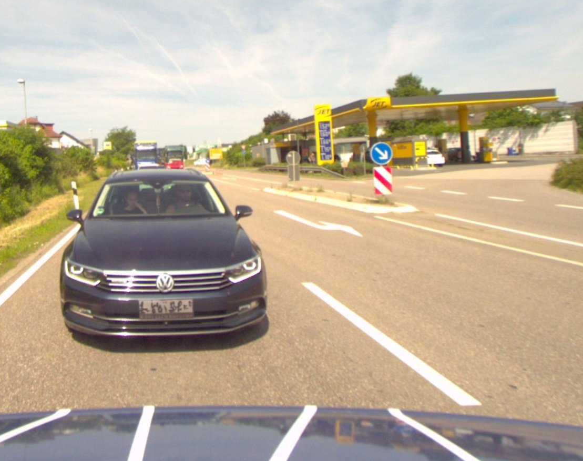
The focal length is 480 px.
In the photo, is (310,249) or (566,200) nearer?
(310,249)

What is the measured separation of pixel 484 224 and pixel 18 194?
15897mm

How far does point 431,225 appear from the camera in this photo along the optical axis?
1241cm

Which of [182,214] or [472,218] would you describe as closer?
[182,214]

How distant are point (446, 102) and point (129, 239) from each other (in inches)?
1694

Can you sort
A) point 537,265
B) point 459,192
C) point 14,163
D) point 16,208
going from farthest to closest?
point 459,192 > point 14,163 > point 16,208 > point 537,265

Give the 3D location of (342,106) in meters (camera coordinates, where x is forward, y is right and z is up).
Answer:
(45.63, 4.02, 11.29)

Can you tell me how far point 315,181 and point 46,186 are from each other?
677 inches

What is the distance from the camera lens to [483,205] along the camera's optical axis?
17.4 meters

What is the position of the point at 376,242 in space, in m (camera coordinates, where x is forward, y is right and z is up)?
(10.06, 1.41, -0.18)

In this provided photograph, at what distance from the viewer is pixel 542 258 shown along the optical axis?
29.0 feet

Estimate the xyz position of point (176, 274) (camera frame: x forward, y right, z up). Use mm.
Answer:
(3844, -951, -359)

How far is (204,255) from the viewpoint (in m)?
4.20

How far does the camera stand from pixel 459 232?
11.4 meters

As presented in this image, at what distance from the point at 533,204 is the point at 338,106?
3086 cm

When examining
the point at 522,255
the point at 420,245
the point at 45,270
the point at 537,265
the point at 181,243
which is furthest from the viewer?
the point at 420,245

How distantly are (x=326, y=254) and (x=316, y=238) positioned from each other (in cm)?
155

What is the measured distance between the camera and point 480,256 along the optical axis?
29.6 feet

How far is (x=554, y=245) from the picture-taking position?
10147 millimetres

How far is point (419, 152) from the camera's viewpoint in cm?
4196

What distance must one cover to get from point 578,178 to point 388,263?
16.1 meters

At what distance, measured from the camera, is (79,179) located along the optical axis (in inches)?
1252

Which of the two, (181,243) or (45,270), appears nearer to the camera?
(181,243)
